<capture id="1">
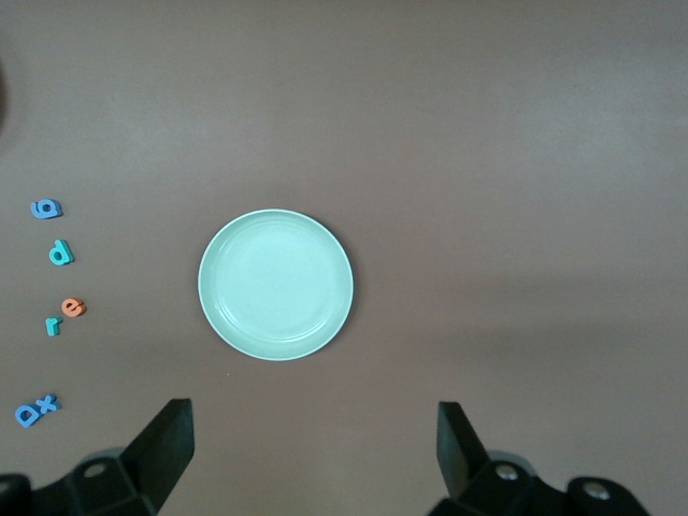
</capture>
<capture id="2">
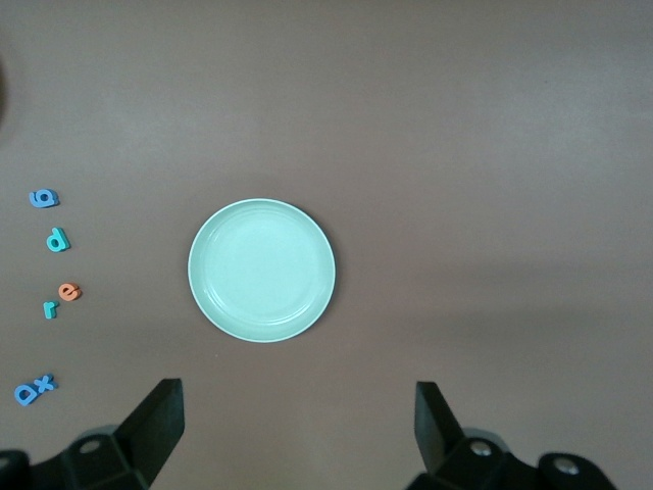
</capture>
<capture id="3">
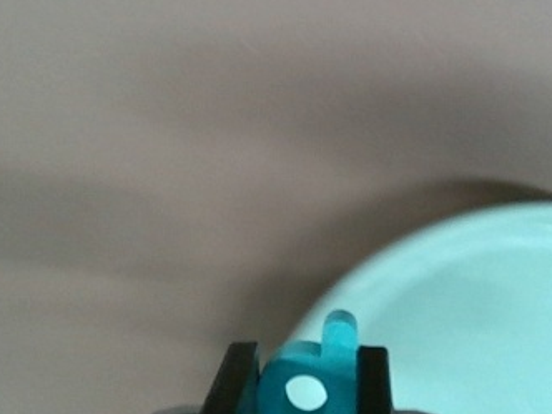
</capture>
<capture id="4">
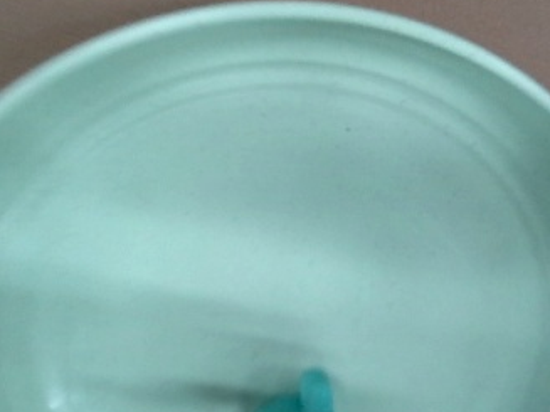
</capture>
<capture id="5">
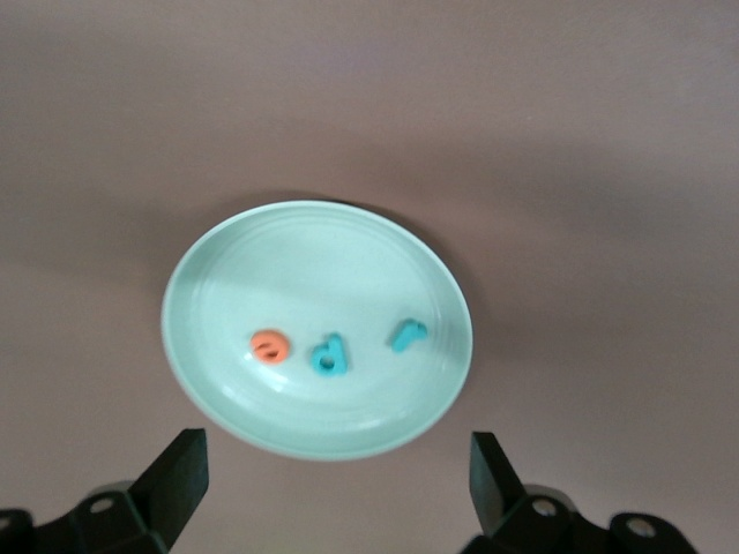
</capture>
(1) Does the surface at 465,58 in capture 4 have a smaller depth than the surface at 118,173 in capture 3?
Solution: yes
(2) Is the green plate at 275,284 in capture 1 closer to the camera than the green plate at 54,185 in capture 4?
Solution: no
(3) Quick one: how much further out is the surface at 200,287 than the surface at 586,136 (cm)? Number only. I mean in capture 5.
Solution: 3.8
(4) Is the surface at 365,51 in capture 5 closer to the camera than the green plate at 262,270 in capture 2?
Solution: yes
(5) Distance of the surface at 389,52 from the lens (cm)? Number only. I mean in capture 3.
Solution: 21.8
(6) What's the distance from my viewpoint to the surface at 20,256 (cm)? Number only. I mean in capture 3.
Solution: 24.7
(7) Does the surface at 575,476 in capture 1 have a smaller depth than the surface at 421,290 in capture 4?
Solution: no
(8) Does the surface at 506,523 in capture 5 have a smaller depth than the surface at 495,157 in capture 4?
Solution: yes
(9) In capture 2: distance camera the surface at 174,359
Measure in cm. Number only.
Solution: 58.4
